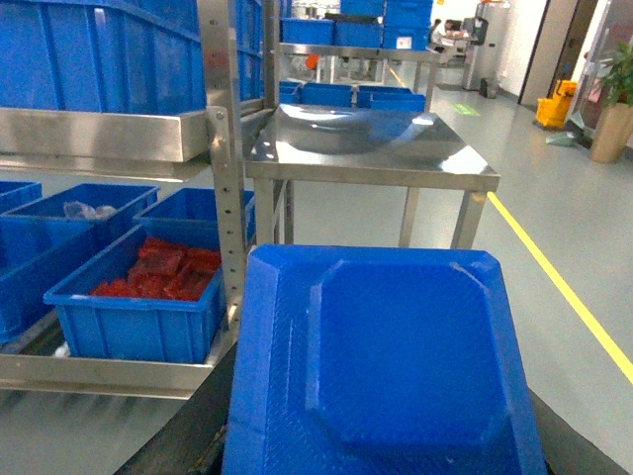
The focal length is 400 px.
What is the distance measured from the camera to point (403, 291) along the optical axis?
0.07m

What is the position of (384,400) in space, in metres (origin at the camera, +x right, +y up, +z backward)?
(0.009, -0.024, -0.062)

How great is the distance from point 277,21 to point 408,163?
2.315ft

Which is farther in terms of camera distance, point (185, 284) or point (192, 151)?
point (185, 284)

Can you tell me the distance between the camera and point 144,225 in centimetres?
128.4

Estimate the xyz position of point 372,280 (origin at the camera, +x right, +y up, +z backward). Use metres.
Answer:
(0.008, -0.006, -0.067)

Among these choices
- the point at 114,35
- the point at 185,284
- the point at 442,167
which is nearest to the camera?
the point at 114,35

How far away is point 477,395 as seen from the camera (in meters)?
0.06

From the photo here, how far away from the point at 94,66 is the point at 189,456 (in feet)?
2.20

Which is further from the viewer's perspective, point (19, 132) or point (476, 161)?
point (476, 161)

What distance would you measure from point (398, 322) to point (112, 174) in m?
0.69

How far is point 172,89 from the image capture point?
30.95 inches

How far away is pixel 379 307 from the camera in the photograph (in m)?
0.07

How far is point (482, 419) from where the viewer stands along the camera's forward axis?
61 mm

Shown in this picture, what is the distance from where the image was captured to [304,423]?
6.1 centimetres

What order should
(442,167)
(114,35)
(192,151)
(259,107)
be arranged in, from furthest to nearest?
(259,107), (442,167), (192,151), (114,35)

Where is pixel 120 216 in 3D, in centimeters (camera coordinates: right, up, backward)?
(-72.2, 11.0, -140.0)

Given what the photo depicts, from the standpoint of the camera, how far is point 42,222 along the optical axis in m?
1.25

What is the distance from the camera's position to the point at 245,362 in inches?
2.50

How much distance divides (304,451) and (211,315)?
0.94m

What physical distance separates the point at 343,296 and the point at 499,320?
0.03 m

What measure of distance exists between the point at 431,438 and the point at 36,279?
121.7 centimetres

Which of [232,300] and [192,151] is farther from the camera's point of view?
[232,300]
